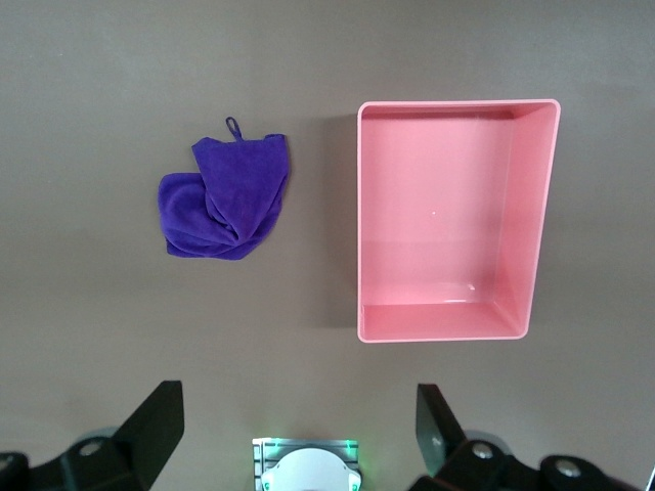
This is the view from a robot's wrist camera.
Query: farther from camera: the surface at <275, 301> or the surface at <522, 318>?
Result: The surface at <275, 301>
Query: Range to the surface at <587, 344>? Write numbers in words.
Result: Sixty-eight centimetres
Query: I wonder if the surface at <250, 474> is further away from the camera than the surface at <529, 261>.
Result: Yes
